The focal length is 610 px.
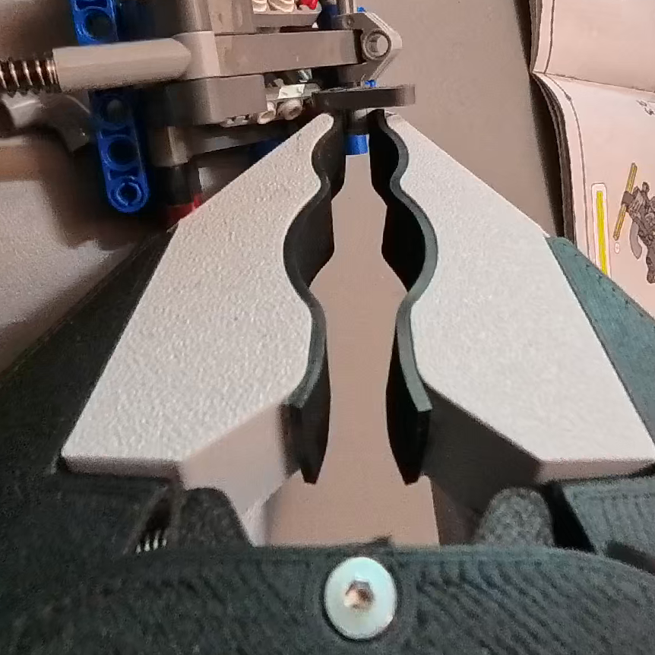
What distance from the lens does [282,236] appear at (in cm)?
9.3

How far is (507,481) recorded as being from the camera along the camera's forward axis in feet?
0.230

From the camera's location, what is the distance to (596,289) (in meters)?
0.084

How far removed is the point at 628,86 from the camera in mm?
265

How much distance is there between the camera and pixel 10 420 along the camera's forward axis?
74 mm

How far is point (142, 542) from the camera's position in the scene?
66 millimetres

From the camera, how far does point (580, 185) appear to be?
22.5 centimetres

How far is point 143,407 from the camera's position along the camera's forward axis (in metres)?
0.074
